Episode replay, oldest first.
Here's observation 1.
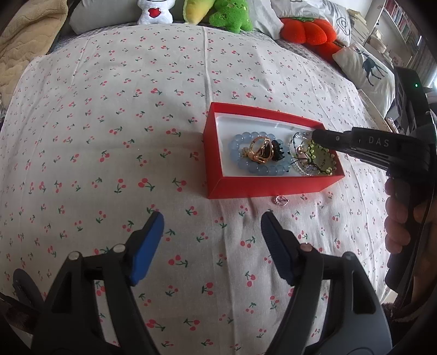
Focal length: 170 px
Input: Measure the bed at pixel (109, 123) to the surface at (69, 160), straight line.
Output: ~0.077 metres
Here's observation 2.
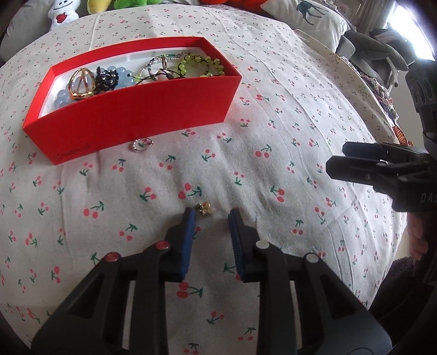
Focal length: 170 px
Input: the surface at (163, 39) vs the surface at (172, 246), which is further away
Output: the surface at (163, 39)
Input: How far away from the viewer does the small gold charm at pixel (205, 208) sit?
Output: ~0.120 metres
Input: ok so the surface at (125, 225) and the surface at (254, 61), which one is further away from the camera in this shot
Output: the surface at (254, 61)
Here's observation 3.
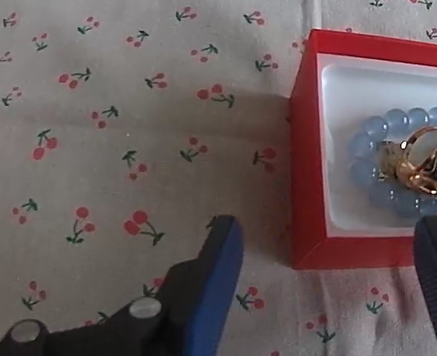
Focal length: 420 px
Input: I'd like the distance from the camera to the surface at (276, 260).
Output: ~0.184 metres
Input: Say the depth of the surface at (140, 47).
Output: ~0.224 metres
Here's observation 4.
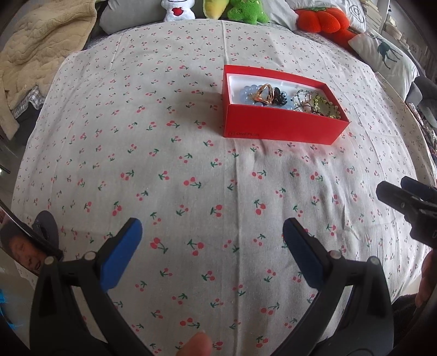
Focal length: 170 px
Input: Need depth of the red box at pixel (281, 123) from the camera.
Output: ~0.186 metres
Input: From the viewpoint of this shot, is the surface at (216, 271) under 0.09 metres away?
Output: no
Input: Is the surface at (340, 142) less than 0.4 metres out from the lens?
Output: yes
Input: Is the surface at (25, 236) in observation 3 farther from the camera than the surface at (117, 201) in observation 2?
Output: yes
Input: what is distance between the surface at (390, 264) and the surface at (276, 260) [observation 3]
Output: ~0.052 metres
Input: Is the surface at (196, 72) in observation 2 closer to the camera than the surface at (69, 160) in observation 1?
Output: yes
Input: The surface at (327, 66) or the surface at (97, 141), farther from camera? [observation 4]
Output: the surface at (327, 66)
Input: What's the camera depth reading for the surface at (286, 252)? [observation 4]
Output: ~0.145 metres
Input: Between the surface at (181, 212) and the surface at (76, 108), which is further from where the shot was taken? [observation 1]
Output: the surface at (76, 108)
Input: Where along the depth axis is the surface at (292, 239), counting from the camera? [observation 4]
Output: ~0.089 metres
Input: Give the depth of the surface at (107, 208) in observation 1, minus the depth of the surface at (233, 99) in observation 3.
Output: -0.062 metres
